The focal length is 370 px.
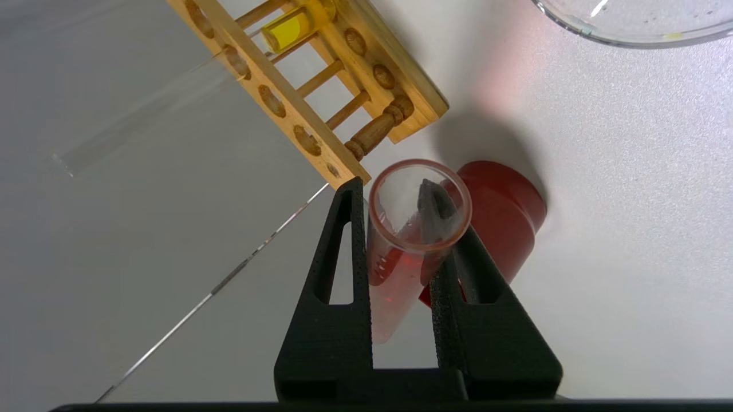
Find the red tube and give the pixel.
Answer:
[404, 252]

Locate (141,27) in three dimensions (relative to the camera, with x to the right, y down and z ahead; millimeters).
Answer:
(-230, -182, 379)

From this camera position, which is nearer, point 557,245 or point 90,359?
point 557,245

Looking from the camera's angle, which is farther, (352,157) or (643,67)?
(352,157)

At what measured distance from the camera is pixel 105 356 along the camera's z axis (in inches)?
13.58

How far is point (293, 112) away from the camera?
0.208 meters

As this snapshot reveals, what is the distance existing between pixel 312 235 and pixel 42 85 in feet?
0.972

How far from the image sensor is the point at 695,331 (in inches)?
9.44

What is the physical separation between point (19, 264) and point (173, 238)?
12.6cm

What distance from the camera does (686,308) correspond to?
0.231 metres

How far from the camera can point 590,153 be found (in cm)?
20.1

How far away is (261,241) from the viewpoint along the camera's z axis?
0.408 metres

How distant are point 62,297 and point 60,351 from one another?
4.9cm

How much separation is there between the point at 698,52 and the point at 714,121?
0.102 feet

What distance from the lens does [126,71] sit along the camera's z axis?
0.370 m

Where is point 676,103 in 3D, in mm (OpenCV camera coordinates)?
(134, -43, 156)

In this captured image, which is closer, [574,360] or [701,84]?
[701,84]

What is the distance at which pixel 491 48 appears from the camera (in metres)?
0.198
